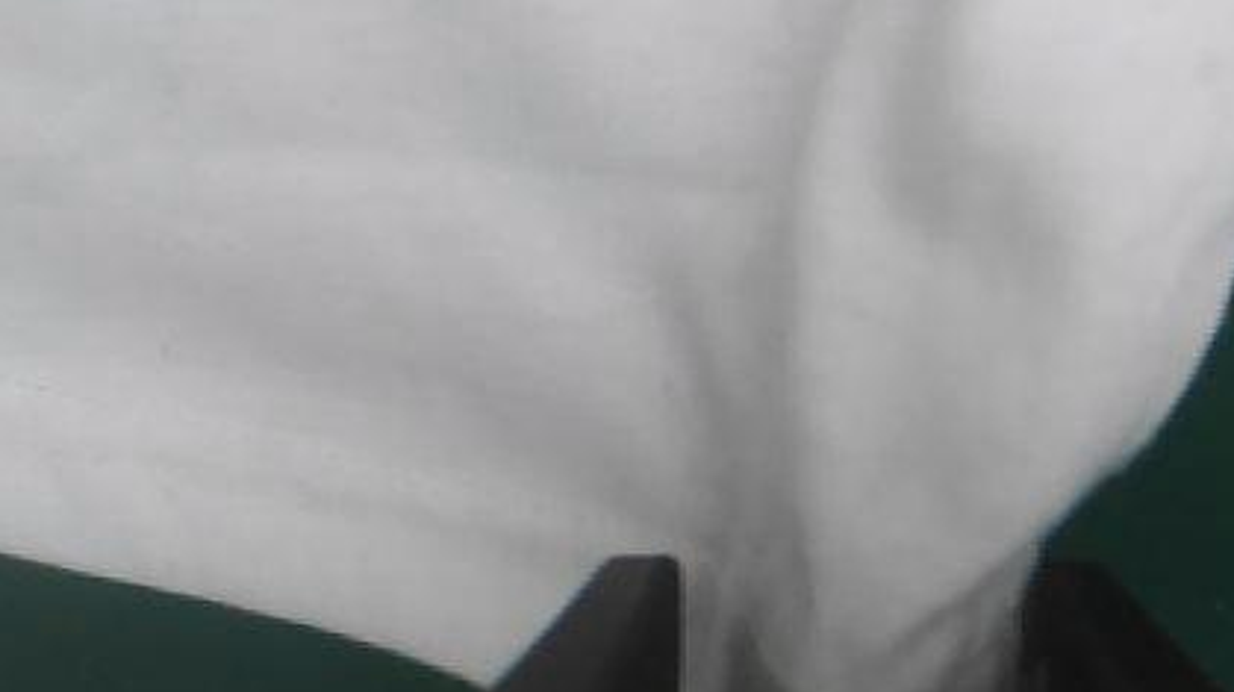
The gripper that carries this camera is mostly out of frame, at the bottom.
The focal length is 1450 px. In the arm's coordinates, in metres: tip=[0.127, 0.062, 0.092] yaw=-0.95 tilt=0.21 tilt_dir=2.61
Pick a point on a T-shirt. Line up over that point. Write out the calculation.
T-shirt: pixel (487, 27)
Where the gripper would land: (851, 664)
Error right in the picture ≈ -0.034 m
Error up in the picture ≈ 0.048 m
Picture right, in the arm's axes = (cos(yaw), sin(yaw)) = (cos(-0.95), sin(-0.95)) = (0.582, -0.813)
Picture up, in the arm's axes = (-sin(yaw), cos(yaw)) = (0.813, 0.582)
Move = error right * picture right + error up * picture up = -0.034 * (0.582, -0.813) + 0.048 * (0.813, 0.582) = (0.019, 0.056) m
Goal = tip + move = (0.127, 0.062) + (0.019, 0.056) = (0.146, 0.118) m
Length of the move = sqrt(0.019^2 + 0.056^2) = 0.059 m
Lined up before moving (within 0.02 m)? 0.059 >= 0.02, so no
